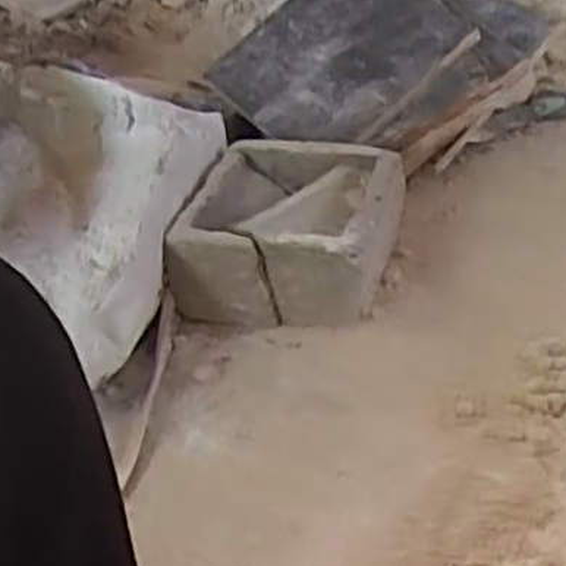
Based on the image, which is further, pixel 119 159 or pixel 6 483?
pixel 119 159

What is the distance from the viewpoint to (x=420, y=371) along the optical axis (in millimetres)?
875

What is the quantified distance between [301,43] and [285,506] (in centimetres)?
58.2

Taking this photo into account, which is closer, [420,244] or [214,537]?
[214,537]

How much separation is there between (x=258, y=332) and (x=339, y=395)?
117 mm

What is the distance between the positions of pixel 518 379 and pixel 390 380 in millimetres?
115

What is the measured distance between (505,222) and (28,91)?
53.9 centimetres

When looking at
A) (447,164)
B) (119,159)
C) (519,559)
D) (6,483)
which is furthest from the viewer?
(447,164)

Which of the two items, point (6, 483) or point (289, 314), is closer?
point (6, 483)

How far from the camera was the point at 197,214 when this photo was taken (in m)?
0.93

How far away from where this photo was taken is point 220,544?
2.448 ft

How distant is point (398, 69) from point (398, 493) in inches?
19.74

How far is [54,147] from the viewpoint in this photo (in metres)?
1.05

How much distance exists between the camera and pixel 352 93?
105.3 cm

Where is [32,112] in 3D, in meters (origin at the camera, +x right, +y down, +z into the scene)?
(-0.269, -0.183, 1.079)

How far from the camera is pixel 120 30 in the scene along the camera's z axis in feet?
4.45

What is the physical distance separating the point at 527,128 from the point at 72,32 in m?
0.63

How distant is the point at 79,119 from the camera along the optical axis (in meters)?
1.04

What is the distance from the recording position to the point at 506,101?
111.9 cm

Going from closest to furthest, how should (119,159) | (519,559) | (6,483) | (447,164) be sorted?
(6,483), (519,559), (119,159), (447,164)

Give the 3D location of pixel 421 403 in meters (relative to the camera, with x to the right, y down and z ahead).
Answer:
(0.124, 0.108, 0.849)

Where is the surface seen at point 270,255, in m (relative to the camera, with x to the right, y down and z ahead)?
(-0.011, -0.024, 0.880)

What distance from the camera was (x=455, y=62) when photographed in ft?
3.48
